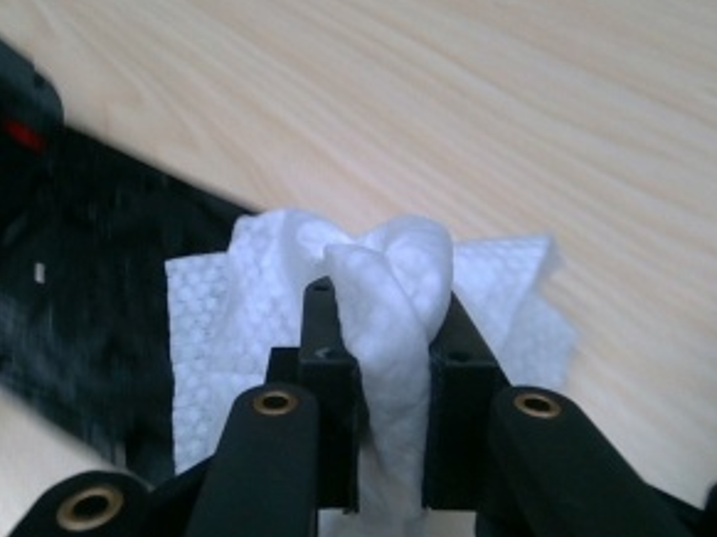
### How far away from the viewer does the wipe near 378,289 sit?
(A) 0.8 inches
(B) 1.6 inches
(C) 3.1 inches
C

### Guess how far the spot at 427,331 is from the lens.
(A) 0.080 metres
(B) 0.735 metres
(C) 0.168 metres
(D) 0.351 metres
A

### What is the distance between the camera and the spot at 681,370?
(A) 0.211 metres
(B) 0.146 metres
B

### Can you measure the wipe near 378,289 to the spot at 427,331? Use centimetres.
1.0 centimetres.

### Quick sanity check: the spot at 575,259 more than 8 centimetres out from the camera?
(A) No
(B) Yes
B

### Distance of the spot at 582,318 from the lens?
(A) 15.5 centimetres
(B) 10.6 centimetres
A

